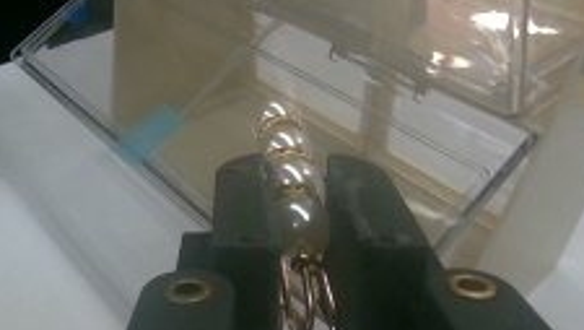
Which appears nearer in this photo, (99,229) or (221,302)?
(221,302)

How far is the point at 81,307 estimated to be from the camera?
277mm

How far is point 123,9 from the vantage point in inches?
12.53

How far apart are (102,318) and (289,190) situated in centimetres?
20.5

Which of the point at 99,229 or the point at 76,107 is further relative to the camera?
the point at 99,229

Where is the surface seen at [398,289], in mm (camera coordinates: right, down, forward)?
(15, 18, 79)

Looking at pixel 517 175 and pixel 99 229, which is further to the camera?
pixel 99 229

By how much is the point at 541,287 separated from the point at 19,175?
12.64 inches

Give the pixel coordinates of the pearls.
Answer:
(286,165)

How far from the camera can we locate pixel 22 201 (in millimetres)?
339

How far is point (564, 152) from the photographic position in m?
0.208

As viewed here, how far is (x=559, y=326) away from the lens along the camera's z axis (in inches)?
10.98

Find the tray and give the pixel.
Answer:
(330, 107)

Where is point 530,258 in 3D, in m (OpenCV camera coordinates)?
(0.107, 0.043, 0.259)

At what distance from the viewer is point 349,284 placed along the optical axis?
85 millimetres

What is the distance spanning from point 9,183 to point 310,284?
0.317 metres

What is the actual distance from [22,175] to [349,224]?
0.333m

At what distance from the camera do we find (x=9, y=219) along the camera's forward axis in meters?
0.326

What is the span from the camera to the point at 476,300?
0.071m
